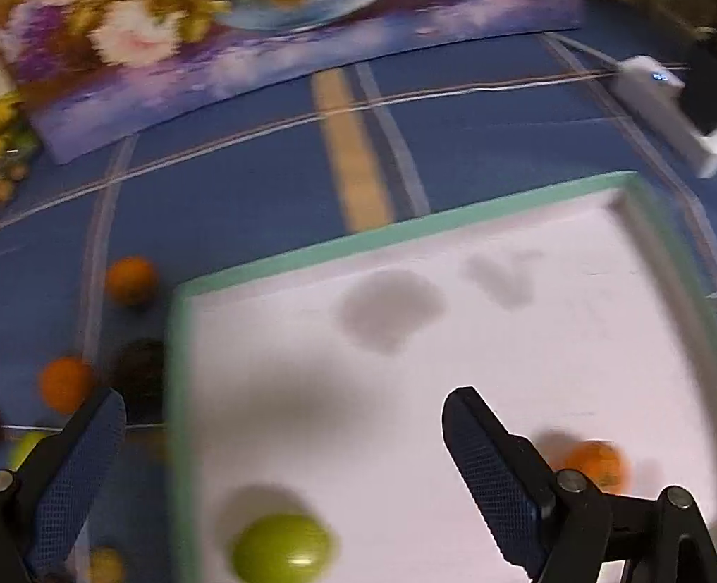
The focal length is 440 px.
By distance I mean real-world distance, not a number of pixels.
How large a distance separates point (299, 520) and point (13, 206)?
1.439 feet

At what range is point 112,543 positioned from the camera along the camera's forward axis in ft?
0.609

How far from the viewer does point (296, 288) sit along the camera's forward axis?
248mm

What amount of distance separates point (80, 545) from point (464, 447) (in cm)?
23.2

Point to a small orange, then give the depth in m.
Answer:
(595, 464), 0.152 m

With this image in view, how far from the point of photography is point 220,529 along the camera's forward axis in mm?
186

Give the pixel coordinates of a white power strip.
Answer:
(663, 110)

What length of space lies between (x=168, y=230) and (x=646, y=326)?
0.317 metres

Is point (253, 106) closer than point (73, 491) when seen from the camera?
No

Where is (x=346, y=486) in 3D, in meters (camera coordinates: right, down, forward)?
(-0.003, 0.093, 0.193)

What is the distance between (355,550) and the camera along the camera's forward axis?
176 millimetres

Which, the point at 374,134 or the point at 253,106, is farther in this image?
the point at 253,106

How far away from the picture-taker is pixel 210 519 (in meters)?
0.189

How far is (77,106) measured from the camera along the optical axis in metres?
0.331

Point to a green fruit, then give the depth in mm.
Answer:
[281, 553], 150 mm

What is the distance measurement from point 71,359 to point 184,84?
0.266m

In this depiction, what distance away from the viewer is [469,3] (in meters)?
0.326

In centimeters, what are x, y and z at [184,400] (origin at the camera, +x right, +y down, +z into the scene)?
(-8.7, 5.7, 20.5)

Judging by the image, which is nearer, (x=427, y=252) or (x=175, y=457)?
(x=175, y=457)

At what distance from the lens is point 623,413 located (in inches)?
7.36
